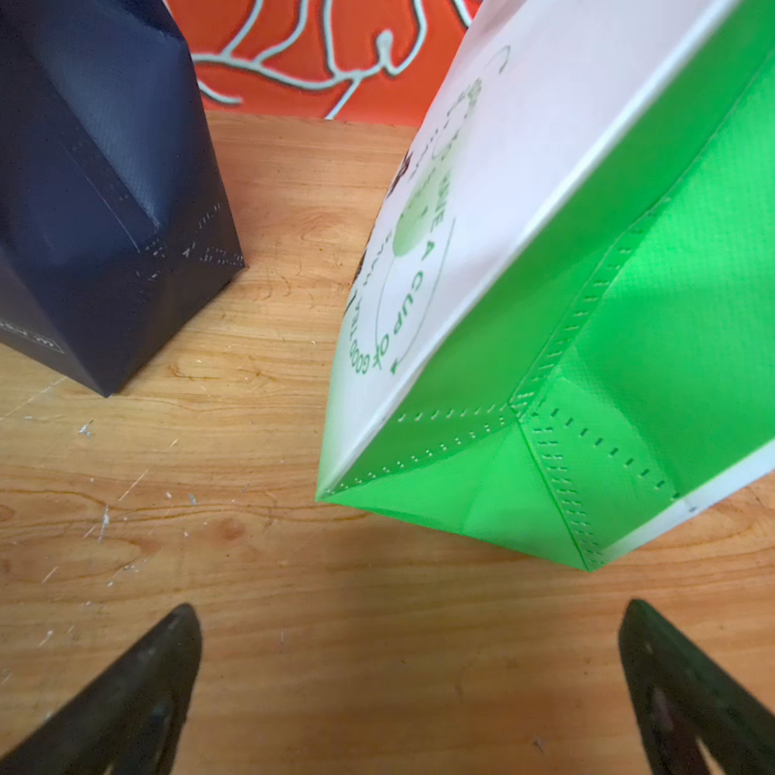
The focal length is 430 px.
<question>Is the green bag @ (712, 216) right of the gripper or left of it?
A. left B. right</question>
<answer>B.</answer>
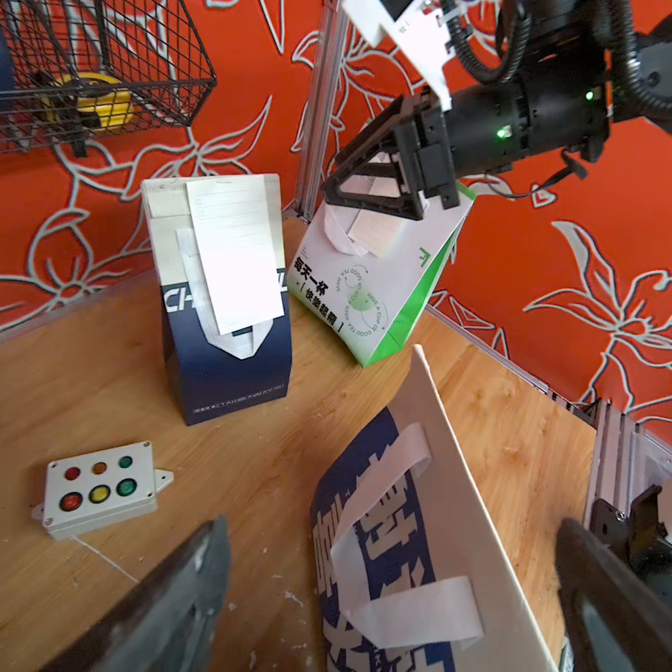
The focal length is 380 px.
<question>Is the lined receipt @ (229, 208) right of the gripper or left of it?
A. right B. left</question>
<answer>B.</answer>
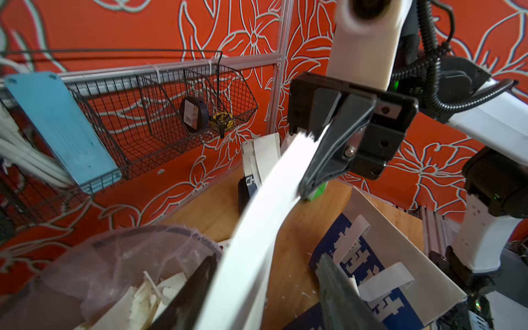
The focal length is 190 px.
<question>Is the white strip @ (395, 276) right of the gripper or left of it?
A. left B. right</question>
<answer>B.</answer>
